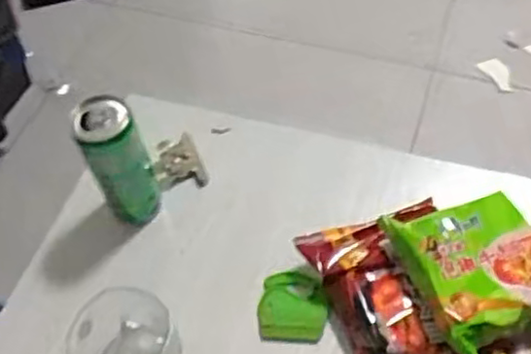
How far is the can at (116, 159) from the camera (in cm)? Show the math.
Endpoints: (87, 98), (149, 222)
True size ~ 13.5 cm
Apparent size = sqrt((149 - 87)**2 + (222 - 98)**2) = 139 px
Focal length ~ 670 px
Distance = focal length * true size / apparent size = 670 * 13.5 / 139 = 65.1 cm
